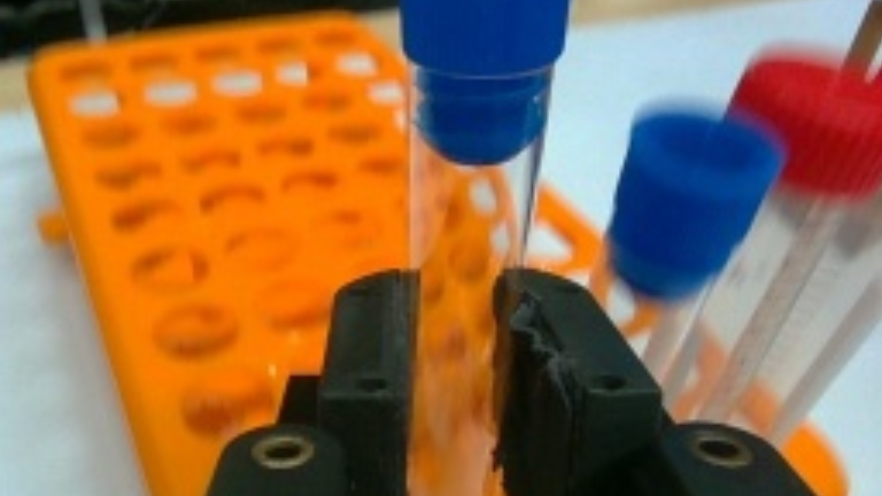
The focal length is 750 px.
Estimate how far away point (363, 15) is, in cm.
200.2
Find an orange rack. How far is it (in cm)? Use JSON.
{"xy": [225, 129], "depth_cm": 22.5}
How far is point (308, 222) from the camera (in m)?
0.193
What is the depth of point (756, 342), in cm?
11.0
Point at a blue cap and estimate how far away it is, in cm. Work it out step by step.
Location: (704, 160)
Endpoints: (626, 171), (746, 231)
Size in pixels = sqrt((746 - 626)^2 + (231 - 171)^2) = 134 px
Real size: about 1.5 cm
Depth = focal length * real size / size in pixels = 750 * 1.5 / 134 = 8.4 cm
